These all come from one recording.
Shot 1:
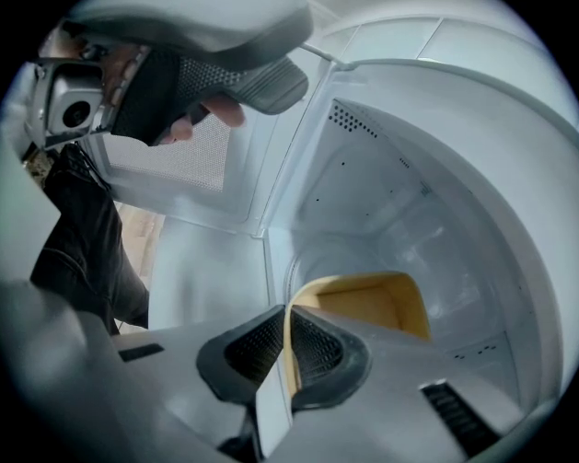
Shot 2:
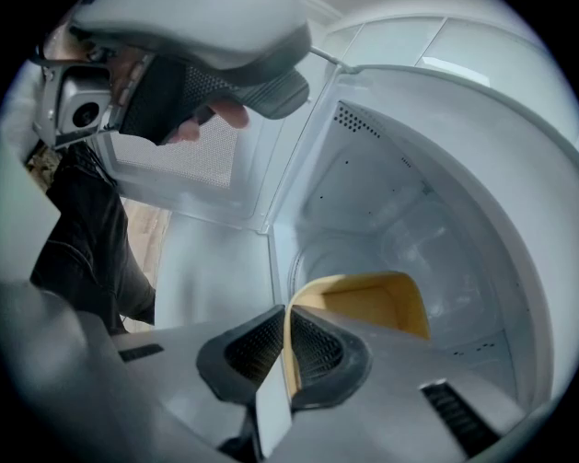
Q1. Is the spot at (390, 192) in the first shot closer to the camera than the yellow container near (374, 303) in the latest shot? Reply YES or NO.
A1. NO.

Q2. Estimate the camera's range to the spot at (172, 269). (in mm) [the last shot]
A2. 157 millimeters.

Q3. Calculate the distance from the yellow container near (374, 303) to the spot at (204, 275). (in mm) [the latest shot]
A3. 225 millimeters.

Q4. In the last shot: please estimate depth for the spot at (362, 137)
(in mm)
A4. 117 millimeters.

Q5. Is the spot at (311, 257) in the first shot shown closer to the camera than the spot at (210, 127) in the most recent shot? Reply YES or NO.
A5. NO.

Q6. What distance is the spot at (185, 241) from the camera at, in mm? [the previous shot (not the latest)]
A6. 184 millimeters.

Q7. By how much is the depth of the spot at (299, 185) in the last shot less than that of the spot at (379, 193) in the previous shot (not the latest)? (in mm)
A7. 33 millimeters.

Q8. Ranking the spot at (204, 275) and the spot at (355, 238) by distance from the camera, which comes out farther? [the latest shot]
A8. The spot at (355, 238).

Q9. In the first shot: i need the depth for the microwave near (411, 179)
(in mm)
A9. 166 millimeters.

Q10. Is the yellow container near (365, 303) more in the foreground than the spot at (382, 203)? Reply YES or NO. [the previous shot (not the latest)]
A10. YES.

